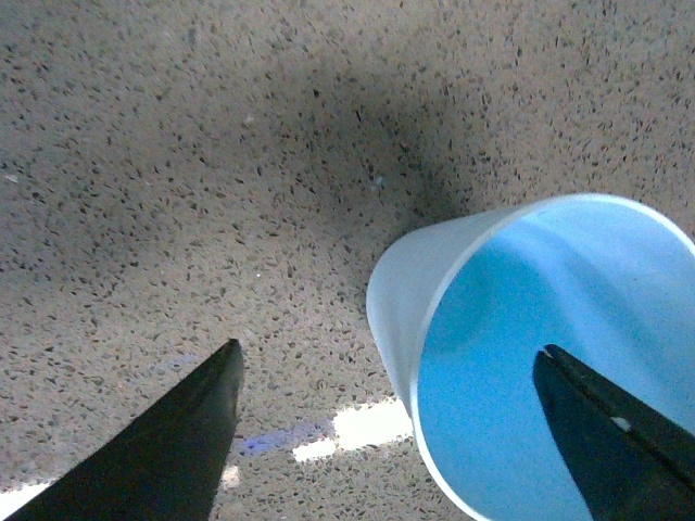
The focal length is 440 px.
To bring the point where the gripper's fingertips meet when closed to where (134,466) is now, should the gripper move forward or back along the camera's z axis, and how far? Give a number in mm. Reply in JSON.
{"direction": "back", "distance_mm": 39}

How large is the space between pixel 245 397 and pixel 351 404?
0.041m

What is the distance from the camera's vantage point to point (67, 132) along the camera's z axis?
0.145 meters

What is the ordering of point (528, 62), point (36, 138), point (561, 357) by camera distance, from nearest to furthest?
point (561, 357), point (36, 138), point (528, 62)

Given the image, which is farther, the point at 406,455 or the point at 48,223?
the point at 406,455

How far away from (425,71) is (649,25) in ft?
0.340

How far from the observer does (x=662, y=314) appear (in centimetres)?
10.9

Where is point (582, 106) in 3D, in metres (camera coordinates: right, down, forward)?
(0.099, -0.067, 0.180)

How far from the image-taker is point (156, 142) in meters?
0.150

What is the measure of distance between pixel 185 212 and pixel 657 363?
0.497 feet

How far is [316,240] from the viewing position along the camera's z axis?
164 mm

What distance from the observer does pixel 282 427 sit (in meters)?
0.168

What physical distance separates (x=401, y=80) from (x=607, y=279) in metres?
0.101

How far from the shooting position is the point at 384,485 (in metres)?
0.179

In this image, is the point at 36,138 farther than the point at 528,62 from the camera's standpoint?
No

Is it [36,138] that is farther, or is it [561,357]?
[36,138]

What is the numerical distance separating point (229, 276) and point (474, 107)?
115 mm

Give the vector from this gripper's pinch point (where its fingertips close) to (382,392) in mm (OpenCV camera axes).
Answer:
(5, 29, 73)

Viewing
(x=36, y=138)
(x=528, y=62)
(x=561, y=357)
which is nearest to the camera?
(x=561, y=357)

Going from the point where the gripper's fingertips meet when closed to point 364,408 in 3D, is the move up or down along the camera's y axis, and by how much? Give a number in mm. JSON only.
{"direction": "down", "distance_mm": 36}

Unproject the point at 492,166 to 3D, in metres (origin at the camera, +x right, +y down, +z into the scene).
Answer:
(0.059, -0.040, 0.175)

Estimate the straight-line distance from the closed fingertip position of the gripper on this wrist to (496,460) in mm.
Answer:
43

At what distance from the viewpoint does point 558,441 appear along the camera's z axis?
9.2 centimetres

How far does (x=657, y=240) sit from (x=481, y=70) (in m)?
0.104

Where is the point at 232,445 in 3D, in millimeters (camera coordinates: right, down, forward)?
(-44, 69, 166)

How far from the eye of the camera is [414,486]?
182mm

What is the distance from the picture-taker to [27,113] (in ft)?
0.466
